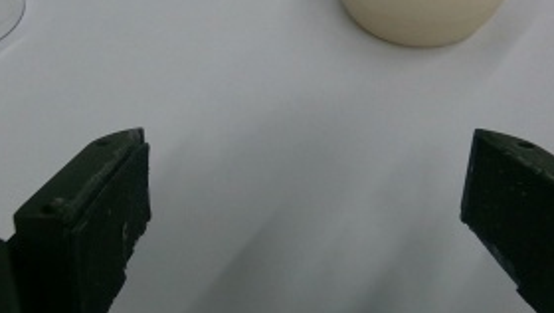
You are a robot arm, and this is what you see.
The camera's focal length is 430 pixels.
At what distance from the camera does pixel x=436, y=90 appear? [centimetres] Roughly 16.3 centimetres
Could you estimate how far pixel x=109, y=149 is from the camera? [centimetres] Roughly 8.4 centimetres
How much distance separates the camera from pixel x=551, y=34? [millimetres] Roughly 172 millimetres
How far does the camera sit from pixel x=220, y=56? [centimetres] Roughly 17.5 centimetres
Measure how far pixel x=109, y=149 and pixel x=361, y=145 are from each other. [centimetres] Roughly 9.4 centimetres
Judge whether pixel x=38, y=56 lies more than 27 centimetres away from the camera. No
